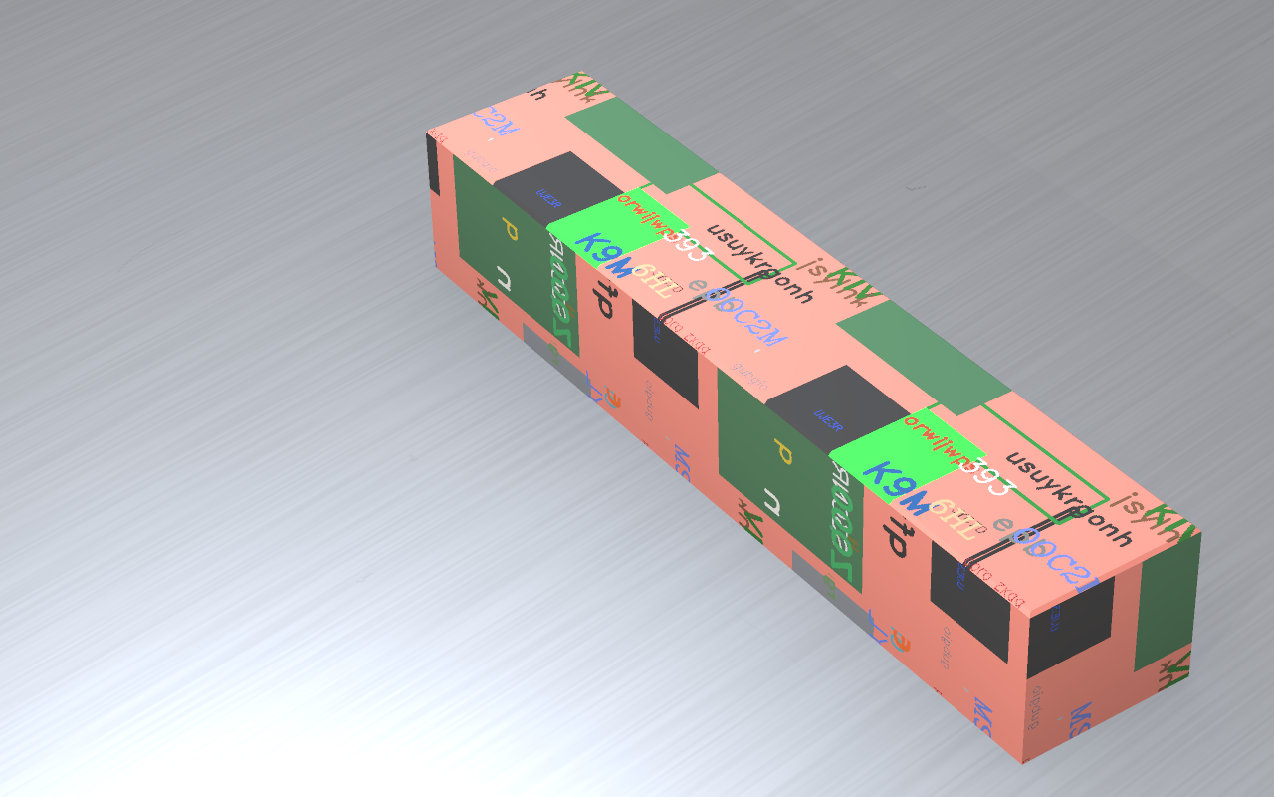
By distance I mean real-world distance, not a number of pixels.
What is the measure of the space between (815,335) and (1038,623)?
0.313 ft

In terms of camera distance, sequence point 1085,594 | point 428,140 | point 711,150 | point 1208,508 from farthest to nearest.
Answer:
point 711,150
point 428,140
point 1208,508
point 1085,594

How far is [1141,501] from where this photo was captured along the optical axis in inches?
26.74

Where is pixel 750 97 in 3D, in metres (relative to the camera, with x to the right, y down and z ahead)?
(0.028, -0.074, 0.870)

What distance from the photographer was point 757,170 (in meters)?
0.844

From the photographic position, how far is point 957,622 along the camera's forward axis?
0.676 m

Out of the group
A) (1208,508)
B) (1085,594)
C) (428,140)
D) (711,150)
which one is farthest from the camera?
(711,150)

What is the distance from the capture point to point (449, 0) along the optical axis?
0.911 metres

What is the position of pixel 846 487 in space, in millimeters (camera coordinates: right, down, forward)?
(41, 17, 693)

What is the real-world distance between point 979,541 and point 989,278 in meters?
0.146

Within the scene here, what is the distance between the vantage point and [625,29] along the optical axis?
0.897 meters

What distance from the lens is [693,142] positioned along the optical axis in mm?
854

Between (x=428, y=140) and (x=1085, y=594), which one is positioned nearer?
(x=1085, y=594)

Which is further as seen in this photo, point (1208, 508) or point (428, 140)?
point (428, 140)

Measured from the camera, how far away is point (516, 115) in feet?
2.608

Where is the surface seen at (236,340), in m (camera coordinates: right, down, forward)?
(-0.089, -0.013, 0.794)

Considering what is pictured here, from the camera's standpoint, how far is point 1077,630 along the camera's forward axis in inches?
26.17

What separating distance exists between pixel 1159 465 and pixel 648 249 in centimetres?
11.7

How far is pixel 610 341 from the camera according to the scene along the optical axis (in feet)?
2.474

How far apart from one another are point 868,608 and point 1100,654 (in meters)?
0.052

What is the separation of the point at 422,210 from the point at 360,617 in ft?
0.481
